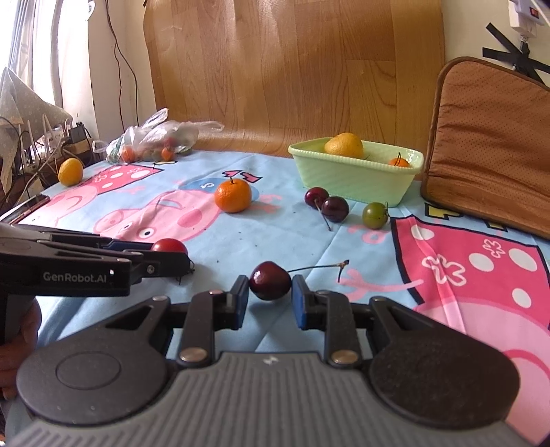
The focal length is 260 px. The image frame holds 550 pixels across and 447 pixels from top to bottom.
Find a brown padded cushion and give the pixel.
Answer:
[488, 138]

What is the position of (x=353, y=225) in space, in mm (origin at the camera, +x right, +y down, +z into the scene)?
(84, 3, 249)

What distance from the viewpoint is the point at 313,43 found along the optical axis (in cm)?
38.1

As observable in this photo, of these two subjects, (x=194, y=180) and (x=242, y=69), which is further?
(x=242, y=69)

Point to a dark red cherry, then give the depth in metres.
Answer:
[270,280], 0.142 metres

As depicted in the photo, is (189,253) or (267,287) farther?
(189,253)

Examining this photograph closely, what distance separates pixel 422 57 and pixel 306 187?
0.305 meters

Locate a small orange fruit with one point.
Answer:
(399, 162)

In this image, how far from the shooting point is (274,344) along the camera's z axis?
0.138 metres

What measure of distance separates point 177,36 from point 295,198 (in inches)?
22.85

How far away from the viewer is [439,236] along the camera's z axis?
218 mm

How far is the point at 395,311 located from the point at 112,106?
94.5 cm

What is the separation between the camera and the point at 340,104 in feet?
1.421

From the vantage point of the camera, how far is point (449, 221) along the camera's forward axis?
24.3 centimetres

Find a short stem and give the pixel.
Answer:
(231, 180)

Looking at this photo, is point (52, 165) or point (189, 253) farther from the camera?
point (52, 165)

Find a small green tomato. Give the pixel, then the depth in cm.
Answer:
(375, 215), 23.0 cm

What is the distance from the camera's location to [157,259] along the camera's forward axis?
15.6cm

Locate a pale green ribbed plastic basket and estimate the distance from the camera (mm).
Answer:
(354, 179), 282 mm

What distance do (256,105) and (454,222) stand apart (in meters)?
0.452

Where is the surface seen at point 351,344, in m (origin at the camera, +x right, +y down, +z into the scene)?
(0.022, 0.033, 0.061)

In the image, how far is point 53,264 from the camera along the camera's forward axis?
3.33 inches

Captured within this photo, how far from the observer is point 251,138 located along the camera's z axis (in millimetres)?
563
